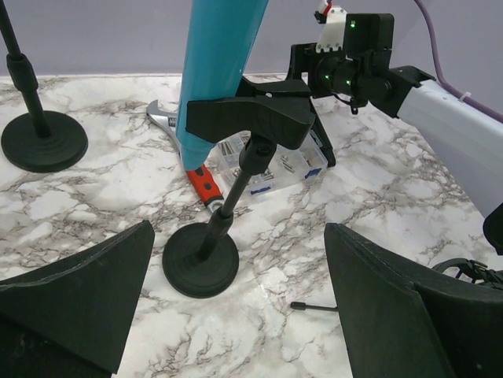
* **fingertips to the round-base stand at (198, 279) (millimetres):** 294
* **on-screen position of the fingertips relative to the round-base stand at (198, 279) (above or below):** above
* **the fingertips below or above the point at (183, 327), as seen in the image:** above
